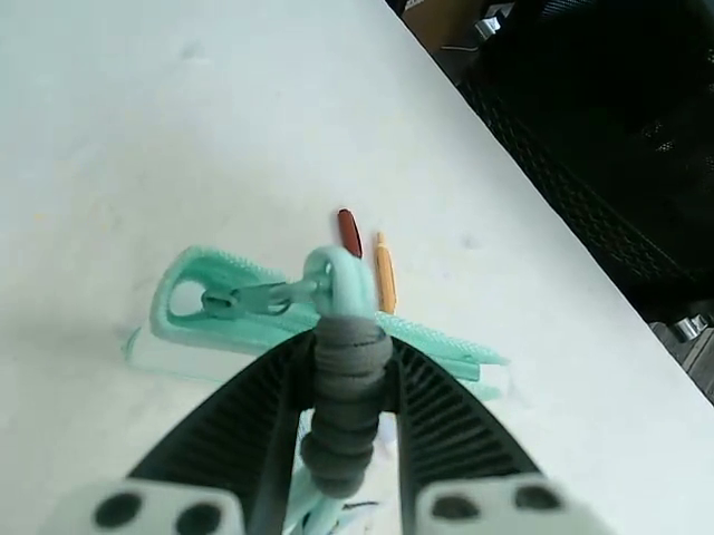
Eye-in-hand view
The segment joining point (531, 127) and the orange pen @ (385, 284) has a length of 0.363 m.
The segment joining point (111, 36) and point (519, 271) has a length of 0.388 m.
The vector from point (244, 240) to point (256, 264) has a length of 0.021 m.
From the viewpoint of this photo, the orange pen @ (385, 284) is 0.395 m away.
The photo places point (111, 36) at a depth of 0.395 m.
